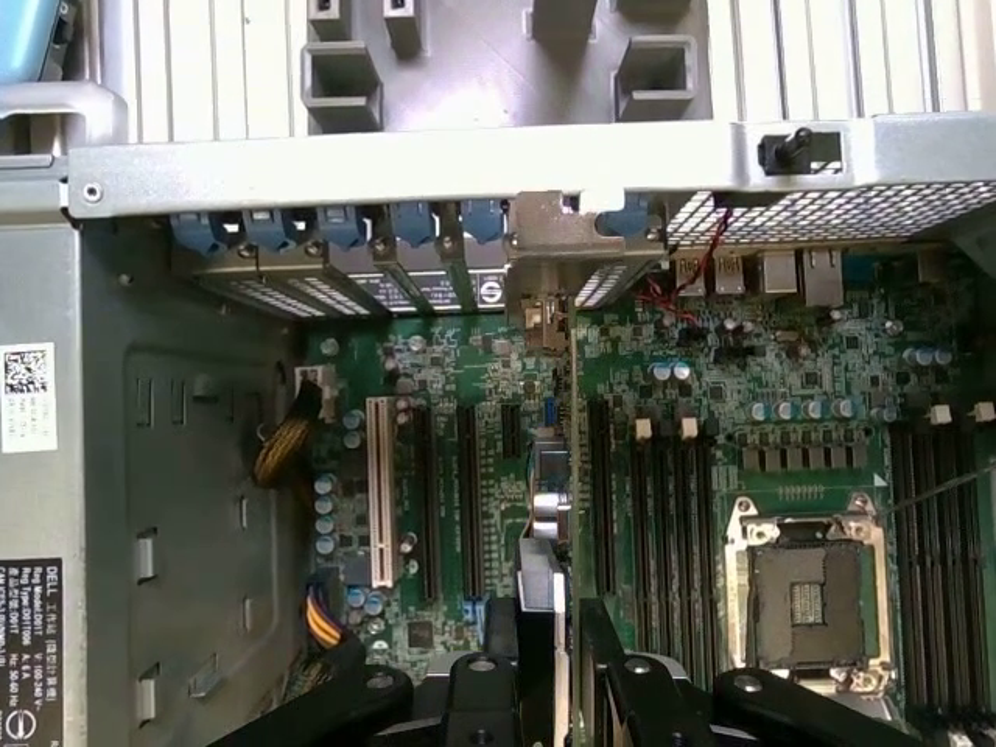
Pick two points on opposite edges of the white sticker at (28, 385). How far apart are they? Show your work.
Physical size ≈ 2.6 cm
Endpoints: (28, 344), (28, 452)
Size in pixels = 452 − 344 = 108 px
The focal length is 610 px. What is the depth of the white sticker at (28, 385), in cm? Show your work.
Distance from the camera = focal length × physical size ÷ size in pixels = 610 × 2.6 ÷ 108 = 14.7 cm
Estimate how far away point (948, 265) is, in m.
0.272
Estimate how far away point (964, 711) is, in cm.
28.0
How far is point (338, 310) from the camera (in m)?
0.266
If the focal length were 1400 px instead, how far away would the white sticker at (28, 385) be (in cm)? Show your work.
Distance from the camera = focal length × physical size ÷ size in pixels = 1400 × 2.6 ÷ 108 = 33.7 cm
